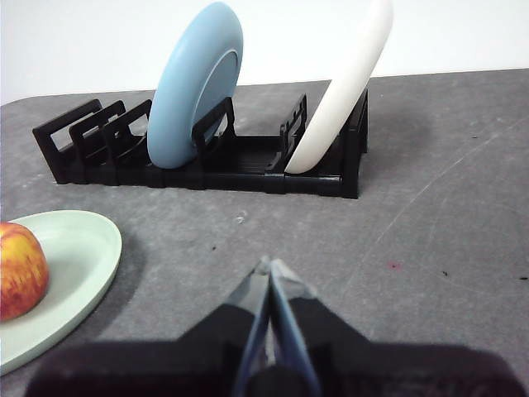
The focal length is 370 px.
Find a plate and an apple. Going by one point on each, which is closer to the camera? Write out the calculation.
Plate: at (79, 241), depth ≈ 37.8 cm
Apple: at (25, 269), depth ≈ 28.7 cm
Compare the depths: 28.7 < 37.8
Answer: apple
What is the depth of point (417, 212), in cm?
35.8
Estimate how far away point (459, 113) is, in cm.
53.7
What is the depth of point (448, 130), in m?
0.50
